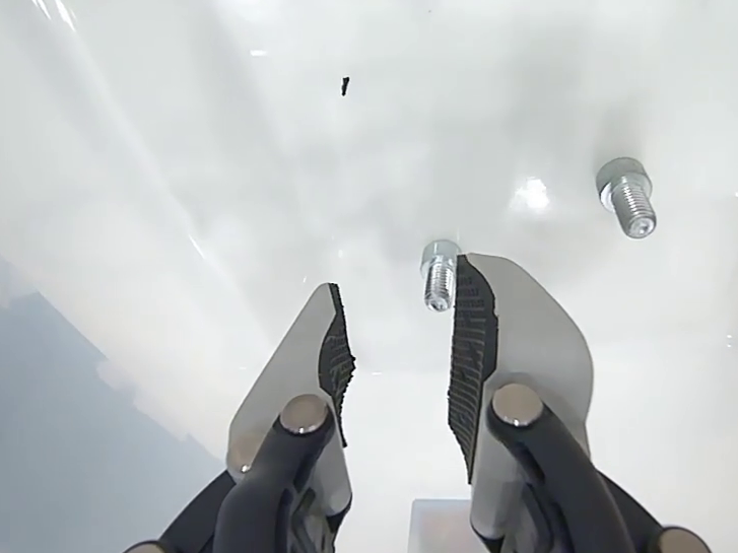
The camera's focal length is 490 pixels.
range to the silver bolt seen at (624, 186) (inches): 5
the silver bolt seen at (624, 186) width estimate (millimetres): 12
